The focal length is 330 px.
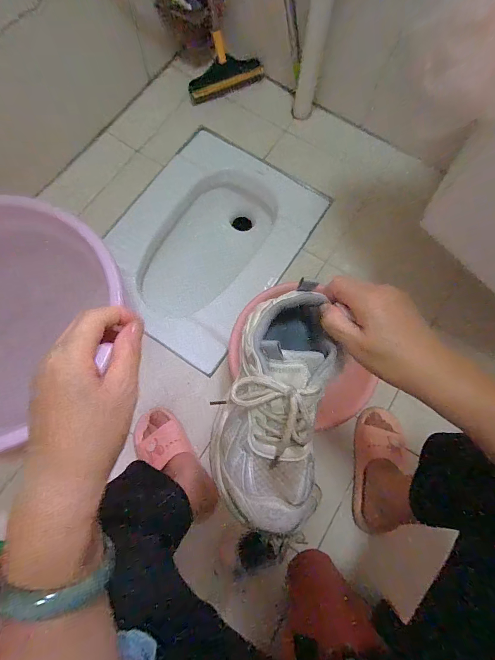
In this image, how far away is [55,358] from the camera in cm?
20.4

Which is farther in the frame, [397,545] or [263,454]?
[397,545]

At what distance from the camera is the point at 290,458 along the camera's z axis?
0.267m

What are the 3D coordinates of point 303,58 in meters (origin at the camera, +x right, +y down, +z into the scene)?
(0.133, -0.649, 0.788)

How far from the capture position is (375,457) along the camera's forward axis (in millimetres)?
660

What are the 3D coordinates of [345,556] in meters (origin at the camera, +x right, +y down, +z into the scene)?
(0.187, 0.433, 0.632)

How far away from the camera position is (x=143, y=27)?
0.790 metres

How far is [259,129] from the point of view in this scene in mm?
924

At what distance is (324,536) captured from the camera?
2.173 feet

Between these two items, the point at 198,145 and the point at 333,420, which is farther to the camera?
the point at 198,145

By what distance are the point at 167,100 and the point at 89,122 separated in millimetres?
220

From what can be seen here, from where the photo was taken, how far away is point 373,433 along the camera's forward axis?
68.5 cm

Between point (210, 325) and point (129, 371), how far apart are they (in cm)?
56.2

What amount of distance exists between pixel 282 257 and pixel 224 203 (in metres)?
0.249

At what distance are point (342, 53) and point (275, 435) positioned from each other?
867 millimetres

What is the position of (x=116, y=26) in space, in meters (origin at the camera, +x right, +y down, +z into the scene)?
(-0.302, -0.701, 0.762)

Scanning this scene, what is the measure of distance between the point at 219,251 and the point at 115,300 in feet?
1.494

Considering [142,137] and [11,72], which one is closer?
[11,72]

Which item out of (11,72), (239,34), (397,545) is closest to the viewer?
(397,545)

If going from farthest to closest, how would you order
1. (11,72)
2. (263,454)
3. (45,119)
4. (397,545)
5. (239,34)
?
1. (239,34)
2. (45,119)
3. (11,72)
4. (397,545)
5. (263,454)

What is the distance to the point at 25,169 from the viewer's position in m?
0.759

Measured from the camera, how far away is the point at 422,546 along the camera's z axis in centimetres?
56.7

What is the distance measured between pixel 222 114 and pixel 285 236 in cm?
40.7
